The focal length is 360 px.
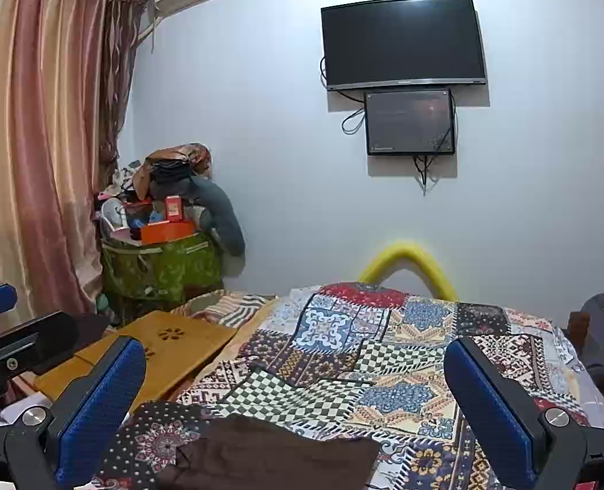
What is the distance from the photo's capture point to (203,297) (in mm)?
1316

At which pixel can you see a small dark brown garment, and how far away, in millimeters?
(272,471), 359 millimeters

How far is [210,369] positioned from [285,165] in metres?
1.258

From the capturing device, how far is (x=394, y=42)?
1.383 meters

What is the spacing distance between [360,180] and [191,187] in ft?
2.785

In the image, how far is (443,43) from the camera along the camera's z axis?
1305mm

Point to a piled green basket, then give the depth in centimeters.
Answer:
(165, 264), 162.6 centimeters

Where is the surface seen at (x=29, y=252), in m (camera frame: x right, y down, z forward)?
(-1.323, 0.040, 1.362)

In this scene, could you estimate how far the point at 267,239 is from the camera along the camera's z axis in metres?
1.917

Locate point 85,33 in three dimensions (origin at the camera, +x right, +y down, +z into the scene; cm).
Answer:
(-133.3, -131.8, 161.8)

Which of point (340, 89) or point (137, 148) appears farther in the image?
point (137, 148)

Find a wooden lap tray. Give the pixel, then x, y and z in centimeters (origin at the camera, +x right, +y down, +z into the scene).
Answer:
(165, 351), at (-35.9, 28.3, 86.7)

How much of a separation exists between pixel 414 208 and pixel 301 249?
2.024ft

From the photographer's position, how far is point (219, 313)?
1.168m

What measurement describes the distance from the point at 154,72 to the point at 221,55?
532 mm

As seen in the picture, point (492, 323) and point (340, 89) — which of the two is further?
point (340, 89)

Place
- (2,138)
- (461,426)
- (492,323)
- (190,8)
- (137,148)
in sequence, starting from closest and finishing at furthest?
1. (461,426)
2. (492,323)
3. (2,138)
4. (190,8)
5. (137,148)

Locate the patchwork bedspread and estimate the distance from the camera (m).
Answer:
[419, 379], 0.605 m

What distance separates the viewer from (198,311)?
1.185 meters

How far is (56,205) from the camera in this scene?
4.989 ft

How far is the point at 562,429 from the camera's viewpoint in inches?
2.39
